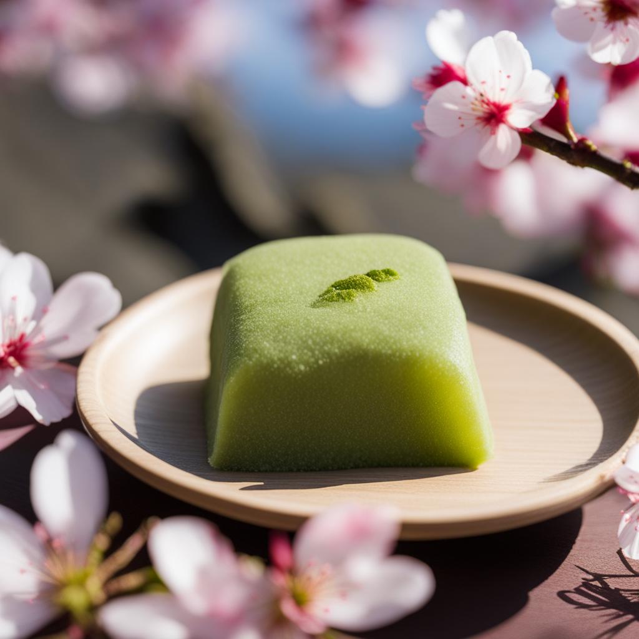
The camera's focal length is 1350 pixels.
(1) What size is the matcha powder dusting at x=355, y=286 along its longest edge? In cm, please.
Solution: My estimate is 1.9 cm.
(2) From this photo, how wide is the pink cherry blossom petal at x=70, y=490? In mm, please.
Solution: 12 mm or so.
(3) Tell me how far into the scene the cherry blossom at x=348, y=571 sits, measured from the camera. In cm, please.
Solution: The camera is 21.2 cm from the cherry blossom at x=348, y=571.
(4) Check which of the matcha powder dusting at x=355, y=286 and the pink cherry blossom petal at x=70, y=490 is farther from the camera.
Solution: The matcha powder dusting is the more distant one.
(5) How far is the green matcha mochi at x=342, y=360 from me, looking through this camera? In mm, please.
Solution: Maybe 265 mm.
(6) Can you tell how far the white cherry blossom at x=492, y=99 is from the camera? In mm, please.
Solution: I'd say 251 mm.
